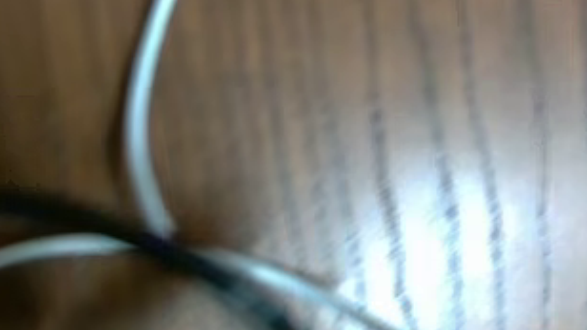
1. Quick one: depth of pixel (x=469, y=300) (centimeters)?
14.4
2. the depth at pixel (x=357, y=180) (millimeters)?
132
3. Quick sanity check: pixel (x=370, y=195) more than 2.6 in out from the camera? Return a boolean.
True
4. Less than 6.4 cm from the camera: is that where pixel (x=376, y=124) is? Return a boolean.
False
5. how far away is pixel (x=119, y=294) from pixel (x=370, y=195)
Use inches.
2.2
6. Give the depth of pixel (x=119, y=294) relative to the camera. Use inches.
4.7
